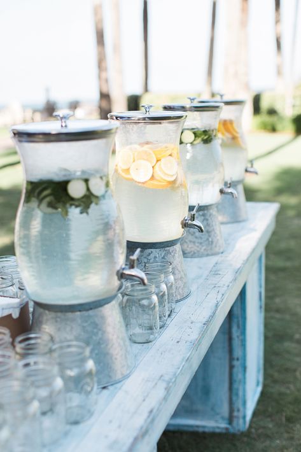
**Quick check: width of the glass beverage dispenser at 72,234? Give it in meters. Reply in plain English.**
The breadth of the glass beverage dispenser at 72,234 is about 0.19 m.

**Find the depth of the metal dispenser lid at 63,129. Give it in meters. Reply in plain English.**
From the lens, the metal dispenser lid at 63,129 is about 1.54 m away.

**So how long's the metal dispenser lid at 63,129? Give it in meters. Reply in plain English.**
A ruler laid along the metal dispenser lid at 63,129 would read about 0.18 m.

